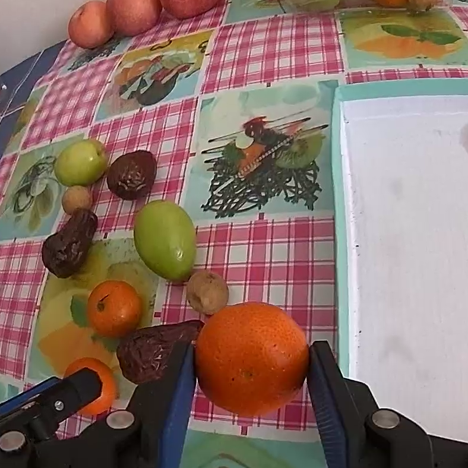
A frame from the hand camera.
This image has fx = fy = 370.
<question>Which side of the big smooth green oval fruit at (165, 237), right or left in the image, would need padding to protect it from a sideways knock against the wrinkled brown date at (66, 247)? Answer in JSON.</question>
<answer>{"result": "left"}</answer>
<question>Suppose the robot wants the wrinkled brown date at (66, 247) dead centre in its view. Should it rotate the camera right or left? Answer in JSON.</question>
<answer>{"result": "left"}</answer>
